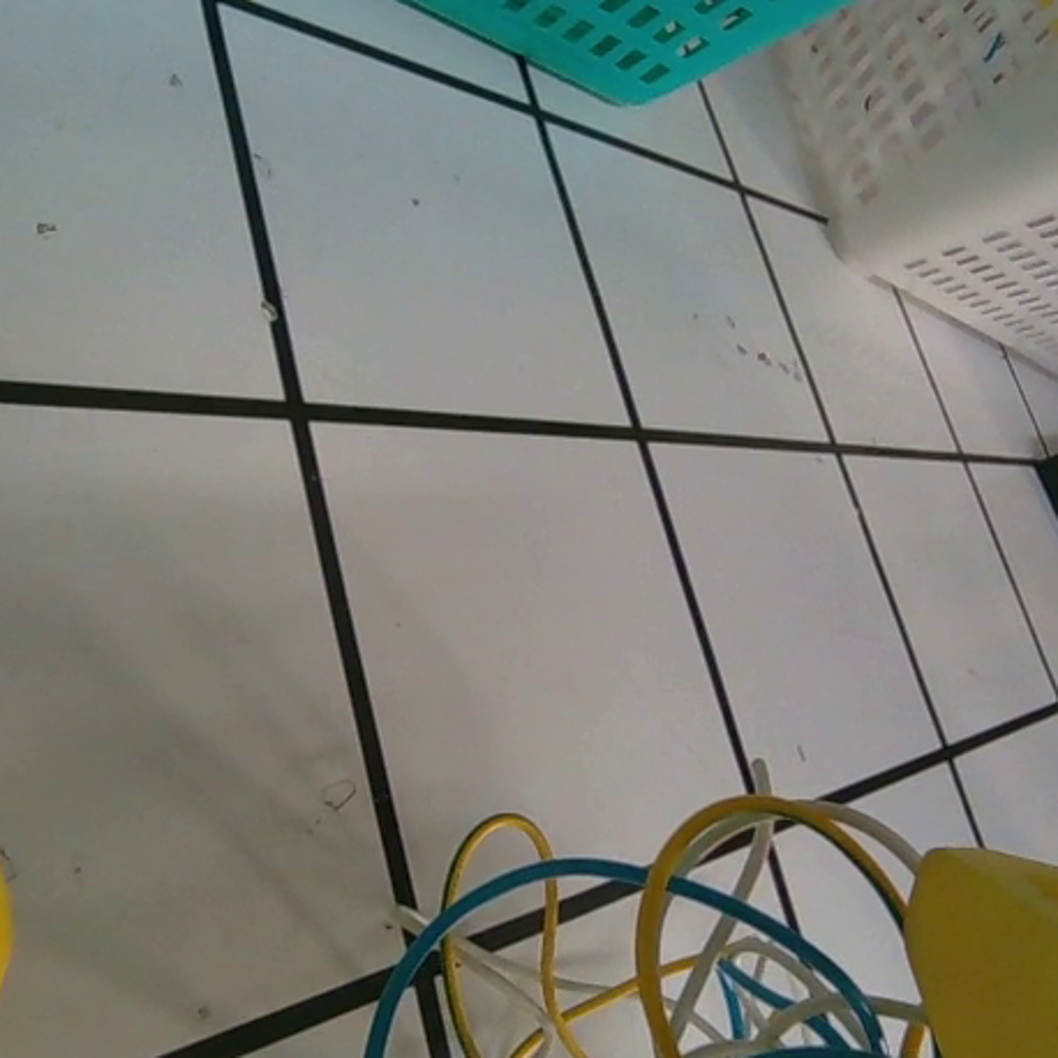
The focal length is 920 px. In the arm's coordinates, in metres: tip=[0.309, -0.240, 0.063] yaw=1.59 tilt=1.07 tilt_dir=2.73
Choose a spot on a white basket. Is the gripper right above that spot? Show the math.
White basket: at (992, 139)
Where the gripper would land: (229, 925)
Offset right in the picture ≈ 0.199 m
Offset up in the picture ≈ 0.238 m
Picture right, in the arm's axes = (cos(yaw), sin(yaw)) = (cos(1.59), sin(1.59)) = (-0.019, 1.000)
Picture up, in the arm's axes = (-sin(yaw), cos(yaw)) = (-1.000, -0.019)
Move = offset right · picture right + offset up · picture up = 0.199 · (-0.019, 1.000) + 0.238 · (-1.000, -0.019) = (-0.242, 0.194) m
Goal = tip + move = (0.309, -0.240) + (-0.242, 0.194) = (0.067, -0.046) m
Distance to move = √((-0.242)² + 0.194²) = 0.310 m
Lined up (within 0.02 m)? 0.310 ≥ 0.02, so no
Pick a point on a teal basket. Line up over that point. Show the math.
Teal basket: at (627, 51)
Where the gripper would land: (229, 925)
Offset right in the picture ≈ 0.078 m
Offset up in the picture ≈ 0.230 m
Picture right, in the arm's axes = (cos(yaw), sin(yaw)) = (cos(1.59), sin(1.59)) = (-0.019, 1.000)
Picture up, in the arm's axes = (-sin(yaw), cos(yaw)) = (-1.000, -0.019)
Move = offset right · picture right + offset up · picture up = 0.078 · (-0.019, 1.000) + 0.230 · (-1.000, -0.019) = (-0.231, 0.074) m
Goal = tip + move = (0.309, -0.240) + (-0.231, 0.074) = (0.078, -0.166) m
Distance to move = √((-0.231)² + 0.074²) = 0.243 m
Lined up to begin with (within 0.02 m)? 0.243 ≥ 0.02, so no
